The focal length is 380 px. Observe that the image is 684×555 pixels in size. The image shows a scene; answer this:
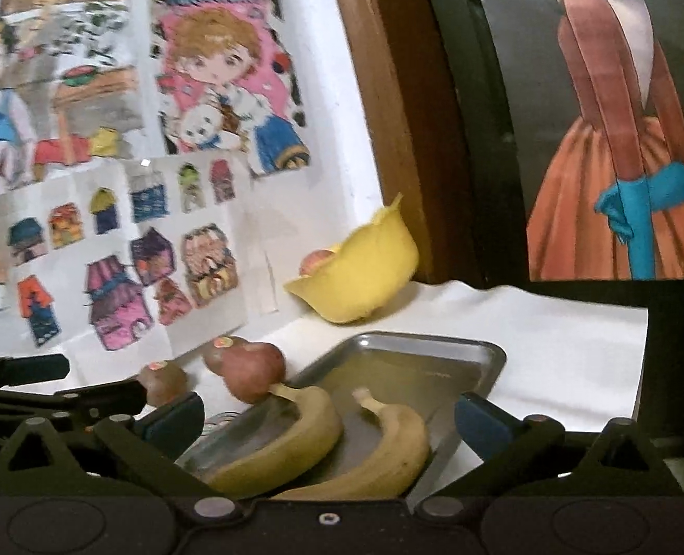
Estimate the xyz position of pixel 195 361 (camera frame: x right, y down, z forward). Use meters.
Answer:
(-0.200, 0.112, 0.495)

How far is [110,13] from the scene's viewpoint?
14.26 inches

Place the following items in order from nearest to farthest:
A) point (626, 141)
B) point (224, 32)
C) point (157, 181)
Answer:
point (157, 181) < point (224, 32) < point (626, 141)

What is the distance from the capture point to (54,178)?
1.131ft

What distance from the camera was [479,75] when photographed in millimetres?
689

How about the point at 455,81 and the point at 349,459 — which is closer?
the point at 349,459

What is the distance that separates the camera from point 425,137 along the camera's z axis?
25.36 inches

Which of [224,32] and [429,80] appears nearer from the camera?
[224,32]

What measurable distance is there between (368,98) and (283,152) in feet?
0.580

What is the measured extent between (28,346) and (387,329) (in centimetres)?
45.8

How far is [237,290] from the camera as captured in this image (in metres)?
0.543

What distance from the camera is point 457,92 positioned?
2.370 ft

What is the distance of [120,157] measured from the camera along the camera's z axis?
41.0cm

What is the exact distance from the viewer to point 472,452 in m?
0.263

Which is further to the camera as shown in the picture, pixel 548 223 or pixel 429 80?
pixel 548 223

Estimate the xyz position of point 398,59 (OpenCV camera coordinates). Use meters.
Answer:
(0.099, -0.372, 0.585)

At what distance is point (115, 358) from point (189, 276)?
145 millimetres

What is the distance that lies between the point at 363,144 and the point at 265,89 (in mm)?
199

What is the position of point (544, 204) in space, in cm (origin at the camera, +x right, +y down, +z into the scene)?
(42.1, -15.6, 72.3)

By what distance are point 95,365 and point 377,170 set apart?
540mm

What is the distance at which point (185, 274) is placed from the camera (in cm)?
48.0

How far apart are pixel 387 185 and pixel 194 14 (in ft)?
1.417

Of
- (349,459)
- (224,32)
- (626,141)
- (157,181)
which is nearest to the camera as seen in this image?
(349,459)
